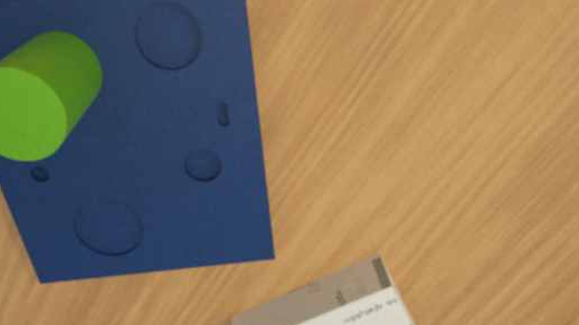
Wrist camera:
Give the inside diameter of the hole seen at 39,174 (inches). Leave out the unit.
0.4
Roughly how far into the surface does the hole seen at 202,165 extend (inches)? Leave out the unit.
0.2
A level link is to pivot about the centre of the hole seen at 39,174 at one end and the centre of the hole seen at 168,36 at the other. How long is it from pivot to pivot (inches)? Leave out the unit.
4.4
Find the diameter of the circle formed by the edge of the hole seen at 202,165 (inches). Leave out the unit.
0.9
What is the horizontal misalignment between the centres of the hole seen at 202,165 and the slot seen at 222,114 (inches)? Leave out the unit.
1.3
